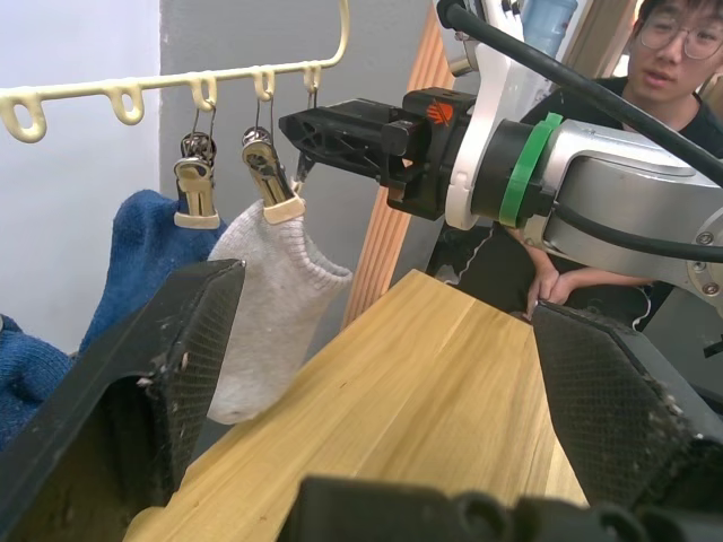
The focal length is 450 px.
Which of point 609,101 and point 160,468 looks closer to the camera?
point 160,468

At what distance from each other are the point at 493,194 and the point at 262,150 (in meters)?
0.106

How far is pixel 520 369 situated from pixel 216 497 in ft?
1.102

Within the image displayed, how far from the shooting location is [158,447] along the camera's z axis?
0.214ft

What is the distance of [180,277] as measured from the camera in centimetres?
8.3

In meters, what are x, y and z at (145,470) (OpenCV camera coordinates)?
(-0.031, 0.030, 0.067)

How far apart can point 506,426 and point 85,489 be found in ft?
1.390

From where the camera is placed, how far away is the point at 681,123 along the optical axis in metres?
0.851

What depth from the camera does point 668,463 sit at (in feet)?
0.208

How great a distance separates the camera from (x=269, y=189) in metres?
0.216

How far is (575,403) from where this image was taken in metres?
0.085

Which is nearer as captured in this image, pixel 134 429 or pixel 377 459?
pixel 134 429

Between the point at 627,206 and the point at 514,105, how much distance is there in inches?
2.62

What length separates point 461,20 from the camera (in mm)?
158

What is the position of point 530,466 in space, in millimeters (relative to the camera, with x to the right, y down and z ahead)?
(151, 168, 381)

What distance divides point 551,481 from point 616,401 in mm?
355

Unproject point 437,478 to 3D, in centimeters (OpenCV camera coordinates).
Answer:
(6.7, 16.7, 36.1)

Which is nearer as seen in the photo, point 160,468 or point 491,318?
point 160,468

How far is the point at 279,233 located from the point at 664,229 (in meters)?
0.172

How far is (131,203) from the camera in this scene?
229 mm

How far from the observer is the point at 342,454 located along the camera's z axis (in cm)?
37.0

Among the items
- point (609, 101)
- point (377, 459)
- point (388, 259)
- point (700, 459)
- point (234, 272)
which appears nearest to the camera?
point (700, 459)

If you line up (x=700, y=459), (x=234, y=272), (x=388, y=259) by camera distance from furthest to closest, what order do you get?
1. (x=388, y=259)
2. (x=234, y=272)
3. (x=700, y=459)
